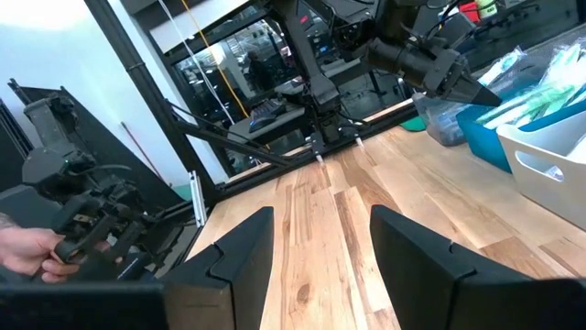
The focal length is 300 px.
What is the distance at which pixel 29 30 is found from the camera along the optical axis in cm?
289.1

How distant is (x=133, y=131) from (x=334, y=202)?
3703mm

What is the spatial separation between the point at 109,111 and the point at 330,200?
3.732m

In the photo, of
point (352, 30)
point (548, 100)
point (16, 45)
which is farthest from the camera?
point (16, 45)

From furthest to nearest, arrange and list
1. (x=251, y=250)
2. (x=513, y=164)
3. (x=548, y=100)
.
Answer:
(x=548, y=100) > (x=513, y=164) > (x=251, y=250)

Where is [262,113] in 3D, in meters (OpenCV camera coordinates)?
(-0.165, -0.232, 1.333)

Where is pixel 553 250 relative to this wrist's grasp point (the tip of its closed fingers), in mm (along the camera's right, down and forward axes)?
(219, 59, 157)

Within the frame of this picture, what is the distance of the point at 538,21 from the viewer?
345.4 centimetres

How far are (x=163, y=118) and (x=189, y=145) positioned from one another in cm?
8.8

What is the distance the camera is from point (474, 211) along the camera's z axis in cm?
35.4

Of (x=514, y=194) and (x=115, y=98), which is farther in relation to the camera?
(x=115, y=98)

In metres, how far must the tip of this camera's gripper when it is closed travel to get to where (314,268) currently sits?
0.302

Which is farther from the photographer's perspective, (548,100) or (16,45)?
(16,45)

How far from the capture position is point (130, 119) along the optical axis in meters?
3.523

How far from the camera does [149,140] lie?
362.5cm

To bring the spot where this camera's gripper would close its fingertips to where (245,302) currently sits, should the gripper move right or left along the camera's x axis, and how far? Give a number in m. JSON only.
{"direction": "left", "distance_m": 0.023}

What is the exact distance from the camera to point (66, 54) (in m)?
3.077

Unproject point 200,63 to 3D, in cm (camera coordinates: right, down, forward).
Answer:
(-120.7, -123.3, 360.4)

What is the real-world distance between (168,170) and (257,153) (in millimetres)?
3327

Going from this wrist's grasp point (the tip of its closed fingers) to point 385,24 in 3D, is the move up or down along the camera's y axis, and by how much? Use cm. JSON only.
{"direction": "up", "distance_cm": 21.8}

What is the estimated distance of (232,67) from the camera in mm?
3586

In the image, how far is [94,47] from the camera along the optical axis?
319.8 cm

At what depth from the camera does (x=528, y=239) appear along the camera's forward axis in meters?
0.286

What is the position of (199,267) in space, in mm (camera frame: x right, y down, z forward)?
(-21, 22, 63)

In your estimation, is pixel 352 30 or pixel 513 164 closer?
pixel 513 164

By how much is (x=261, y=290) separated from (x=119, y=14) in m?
4.137

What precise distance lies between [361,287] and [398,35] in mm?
343
